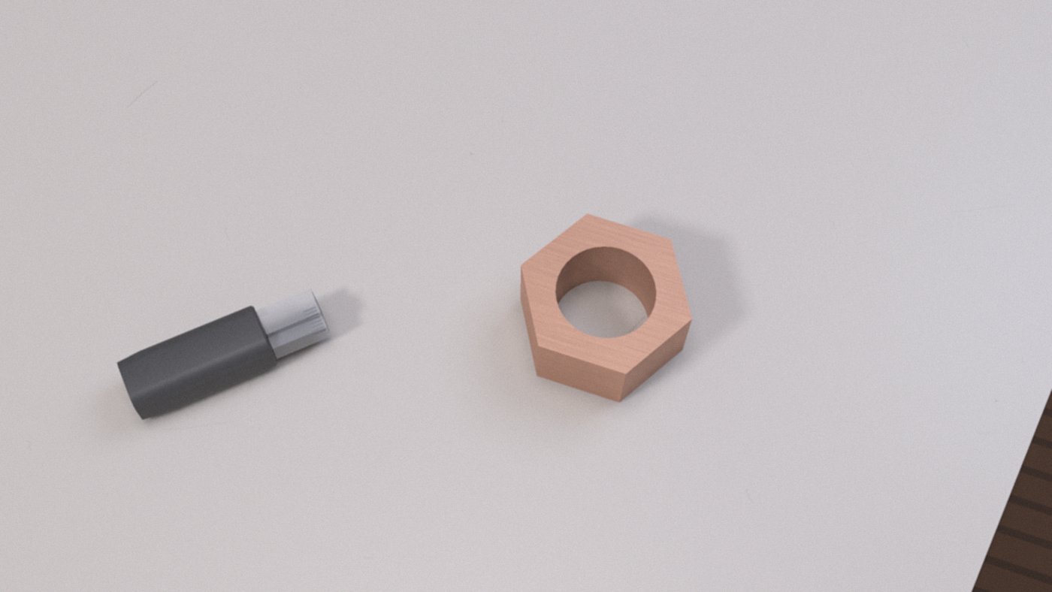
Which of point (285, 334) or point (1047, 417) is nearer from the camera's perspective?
point (285, 334)

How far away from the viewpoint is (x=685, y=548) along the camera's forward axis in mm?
335

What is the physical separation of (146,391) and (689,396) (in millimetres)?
135

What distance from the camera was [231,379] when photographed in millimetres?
345

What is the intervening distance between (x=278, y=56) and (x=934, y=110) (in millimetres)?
186

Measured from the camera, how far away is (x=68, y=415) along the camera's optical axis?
1.140ft

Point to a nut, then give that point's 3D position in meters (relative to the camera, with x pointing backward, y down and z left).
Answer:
(618, 265), at (-0.355, -0.008, -0.024)

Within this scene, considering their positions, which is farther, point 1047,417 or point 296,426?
point 1047,417

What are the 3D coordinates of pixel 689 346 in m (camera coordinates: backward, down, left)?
(-0.357, 0.013, -0.042)

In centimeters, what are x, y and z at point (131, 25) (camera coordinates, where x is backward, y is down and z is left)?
(-39.7, -7.8, 11.3)

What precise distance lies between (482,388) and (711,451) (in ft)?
0.20

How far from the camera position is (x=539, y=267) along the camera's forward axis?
1.127ft

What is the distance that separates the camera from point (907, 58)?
1.297 ft

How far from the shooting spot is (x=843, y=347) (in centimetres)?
35.8

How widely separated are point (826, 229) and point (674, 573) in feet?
0.34

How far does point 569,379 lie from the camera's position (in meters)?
0.35

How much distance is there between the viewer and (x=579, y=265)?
353 millimetres
